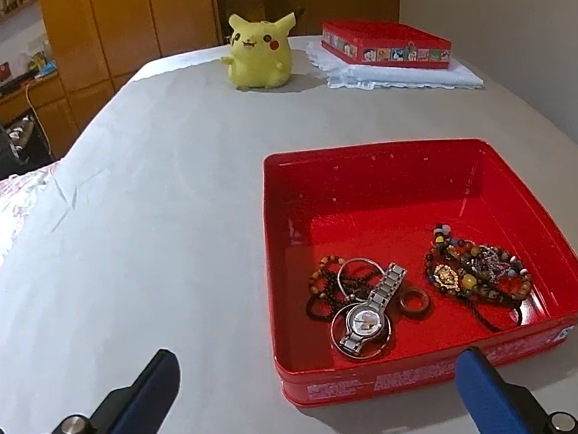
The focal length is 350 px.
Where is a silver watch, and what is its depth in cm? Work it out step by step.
Location: (367, 321)
Opposite edges: (340, 349), (399, 287)
Apparent size = √((399 − 340)² + (349 − 287)²) = 86 px
Actual size ≈ 7.0 cm
Distance from the camera = focal length × actual size / apparent size = 350 × 7.0 / 86 = 28.5 cm
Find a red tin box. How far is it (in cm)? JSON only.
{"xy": [376, 202], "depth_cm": 37.9}
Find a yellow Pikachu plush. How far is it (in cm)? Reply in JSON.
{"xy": [260, 61], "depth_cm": 57.5}
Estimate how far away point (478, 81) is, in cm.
64.6
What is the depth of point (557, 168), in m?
0.44
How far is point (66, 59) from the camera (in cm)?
150.3
